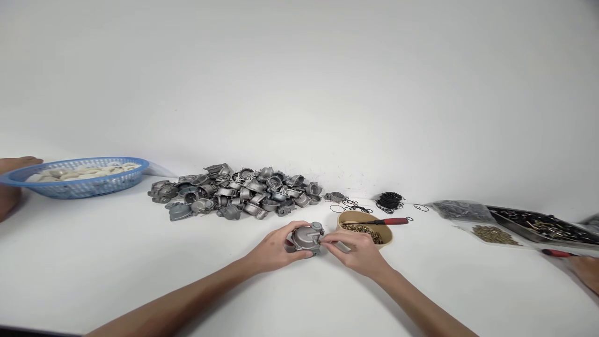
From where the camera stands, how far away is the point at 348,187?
0.642m

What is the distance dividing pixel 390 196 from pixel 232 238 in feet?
1.941

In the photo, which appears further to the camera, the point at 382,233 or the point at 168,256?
the point at 382,233

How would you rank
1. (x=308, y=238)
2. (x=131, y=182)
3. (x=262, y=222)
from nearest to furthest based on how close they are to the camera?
(x=308, y=238) → (x=262, y=222) → (x=131, y=182)

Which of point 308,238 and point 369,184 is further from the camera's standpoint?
point 369,184

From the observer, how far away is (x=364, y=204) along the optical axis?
61.4cm

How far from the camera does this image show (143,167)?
1.872 feet

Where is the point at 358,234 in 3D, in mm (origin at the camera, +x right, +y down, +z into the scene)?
(116, 174, 283)

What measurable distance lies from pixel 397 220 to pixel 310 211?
0.259 m

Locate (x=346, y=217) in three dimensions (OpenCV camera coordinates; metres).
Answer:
(0.161, 0.220, 0.487)

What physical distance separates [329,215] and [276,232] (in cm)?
25.1

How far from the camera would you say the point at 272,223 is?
441mm

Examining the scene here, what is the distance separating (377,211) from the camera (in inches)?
22.73

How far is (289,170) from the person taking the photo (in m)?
0.609

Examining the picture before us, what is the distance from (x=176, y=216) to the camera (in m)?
0.410

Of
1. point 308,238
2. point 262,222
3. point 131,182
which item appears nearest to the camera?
point 308,238

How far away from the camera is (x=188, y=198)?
0.489 meters

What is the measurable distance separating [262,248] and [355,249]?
0.177m

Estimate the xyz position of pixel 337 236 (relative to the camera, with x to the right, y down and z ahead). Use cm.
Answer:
(7.6, 17.8, 28.4)

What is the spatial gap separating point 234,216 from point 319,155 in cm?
40.5

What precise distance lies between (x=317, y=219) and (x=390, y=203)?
326mm

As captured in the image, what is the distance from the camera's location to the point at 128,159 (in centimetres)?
60.6
